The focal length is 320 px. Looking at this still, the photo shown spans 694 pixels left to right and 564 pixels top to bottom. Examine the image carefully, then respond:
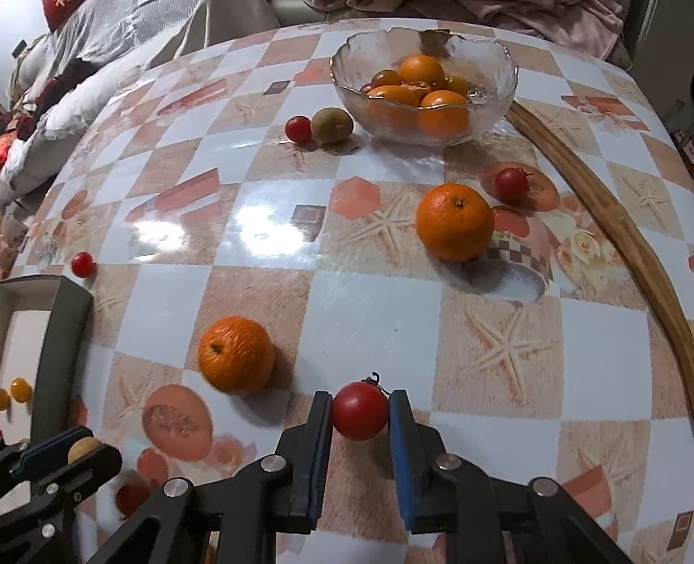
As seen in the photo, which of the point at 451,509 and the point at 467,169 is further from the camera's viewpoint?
the point at 467,169

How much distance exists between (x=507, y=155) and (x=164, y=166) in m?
0.273

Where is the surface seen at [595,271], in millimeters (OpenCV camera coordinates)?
(141, -11, 144)

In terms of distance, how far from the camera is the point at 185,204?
0.212m

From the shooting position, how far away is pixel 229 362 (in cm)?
12.5

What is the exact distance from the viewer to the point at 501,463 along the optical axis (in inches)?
4.51

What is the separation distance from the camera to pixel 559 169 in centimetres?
17.2

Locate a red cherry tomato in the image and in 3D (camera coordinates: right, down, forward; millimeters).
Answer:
[360, 409], at (4, 42, 100)

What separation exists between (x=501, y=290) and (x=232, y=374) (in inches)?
5.22

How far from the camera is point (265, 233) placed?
18.6 centimetres

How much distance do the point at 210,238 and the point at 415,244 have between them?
125 millimetres

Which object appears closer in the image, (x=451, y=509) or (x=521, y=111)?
(x=451, y=509)

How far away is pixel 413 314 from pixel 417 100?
13.7 centimetres

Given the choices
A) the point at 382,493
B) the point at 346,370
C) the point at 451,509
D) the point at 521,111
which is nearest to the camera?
the point at 451,509

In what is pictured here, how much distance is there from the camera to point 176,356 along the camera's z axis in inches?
6.37

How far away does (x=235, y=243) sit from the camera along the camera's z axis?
18.7cm

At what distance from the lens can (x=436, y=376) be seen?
0.137 meters

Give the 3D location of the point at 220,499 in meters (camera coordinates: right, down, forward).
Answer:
(-0.031, 0.050, 0.059)
